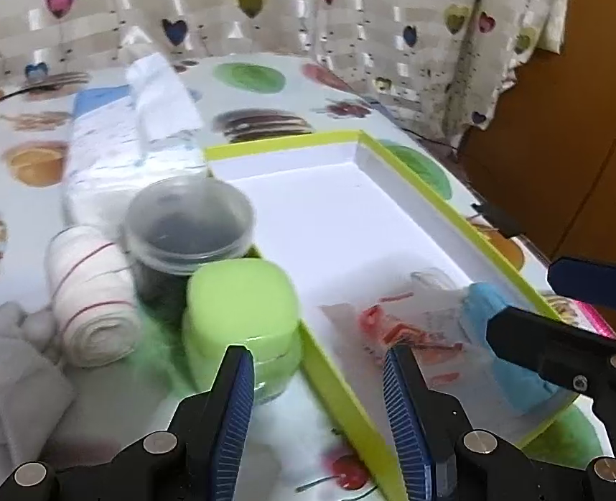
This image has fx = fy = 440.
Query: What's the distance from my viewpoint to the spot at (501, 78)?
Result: Approximately 88 centimetres.
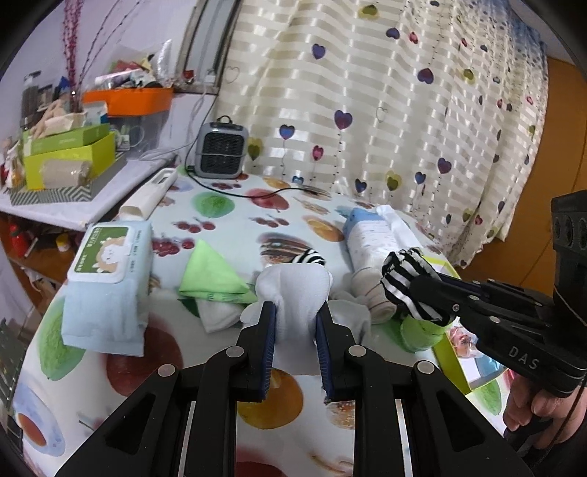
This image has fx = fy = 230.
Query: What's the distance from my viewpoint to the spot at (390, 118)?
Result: Approximately 59 centimetres.
